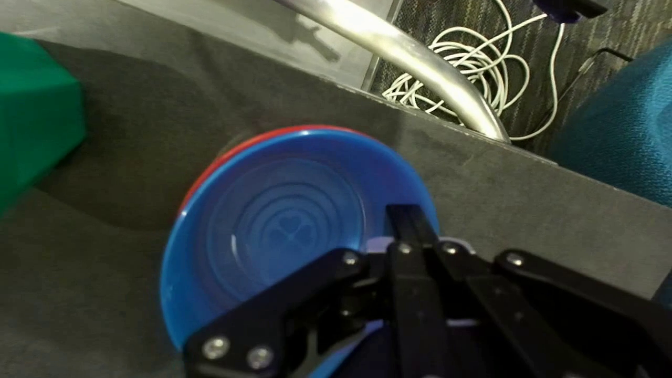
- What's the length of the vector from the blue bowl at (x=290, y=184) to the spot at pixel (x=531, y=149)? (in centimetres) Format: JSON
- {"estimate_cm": 127.0}
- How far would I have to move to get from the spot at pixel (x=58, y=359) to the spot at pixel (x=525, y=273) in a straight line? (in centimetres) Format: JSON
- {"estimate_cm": 25.7}
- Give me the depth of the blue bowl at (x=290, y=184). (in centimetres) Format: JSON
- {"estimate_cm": 19.7}
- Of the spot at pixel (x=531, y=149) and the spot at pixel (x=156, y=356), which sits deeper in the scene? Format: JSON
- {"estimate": "spot at pixel (x=531, y=149)"}
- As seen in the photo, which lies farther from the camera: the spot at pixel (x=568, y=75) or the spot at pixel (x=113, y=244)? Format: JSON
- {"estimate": "spot at pixel (x=568, y=75)"}
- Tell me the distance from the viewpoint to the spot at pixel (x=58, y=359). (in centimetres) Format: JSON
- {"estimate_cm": 22.6}
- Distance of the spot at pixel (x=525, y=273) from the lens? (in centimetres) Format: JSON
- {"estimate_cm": 11.3}
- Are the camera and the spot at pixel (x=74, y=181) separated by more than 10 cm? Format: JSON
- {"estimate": true}
